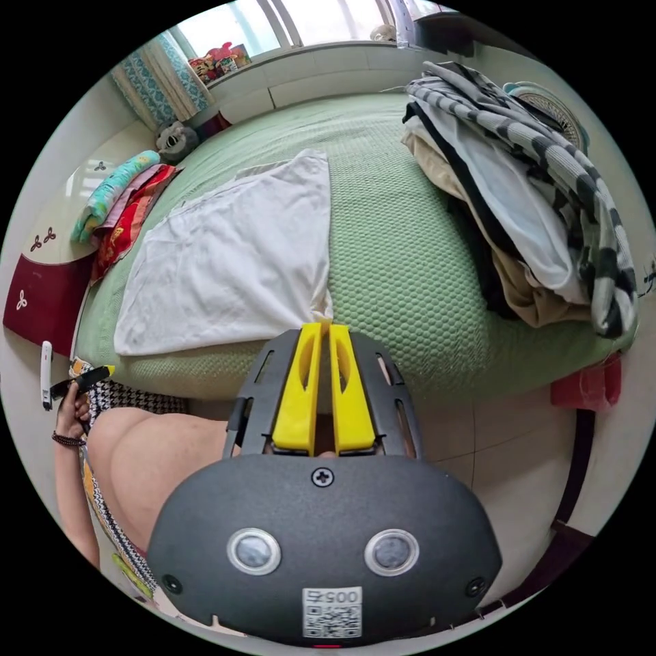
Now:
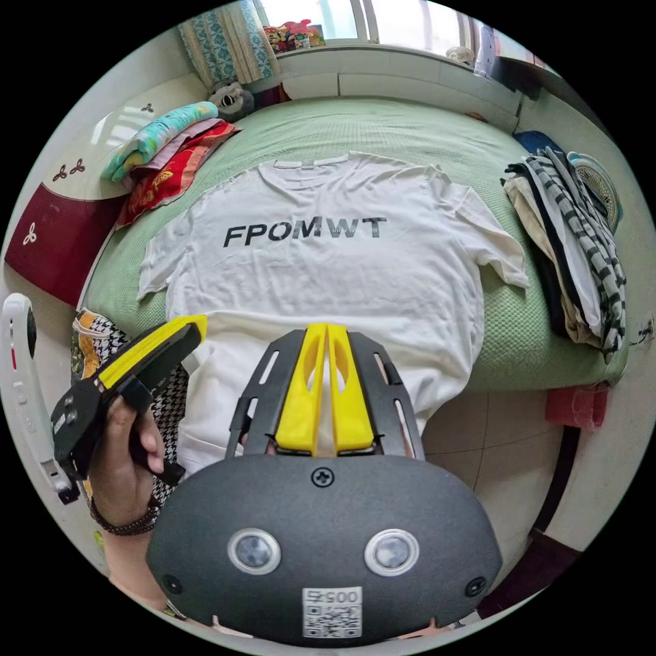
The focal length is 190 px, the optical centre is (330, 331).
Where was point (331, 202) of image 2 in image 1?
[203, 235]
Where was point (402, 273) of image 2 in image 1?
[238, 292]
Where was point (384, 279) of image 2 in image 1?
[223, 303]
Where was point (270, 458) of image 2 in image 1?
on the gripper
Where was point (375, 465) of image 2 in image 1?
on the gripper
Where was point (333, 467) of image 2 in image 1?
on the gripper
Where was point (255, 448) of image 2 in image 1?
on the gripper
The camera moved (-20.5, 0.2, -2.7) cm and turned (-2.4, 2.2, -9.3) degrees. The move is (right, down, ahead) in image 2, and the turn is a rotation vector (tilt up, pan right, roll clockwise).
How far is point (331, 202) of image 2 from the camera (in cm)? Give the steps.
Same point in image 1: (203, 235)
Lens distortion: too large to triangulate
Depth by eye: about 28.2 cm
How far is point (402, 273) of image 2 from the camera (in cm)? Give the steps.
Same point in image 1: (238, 292)
Lens distortion: too large to triangulate
Depth by eye: about 23.5 cm
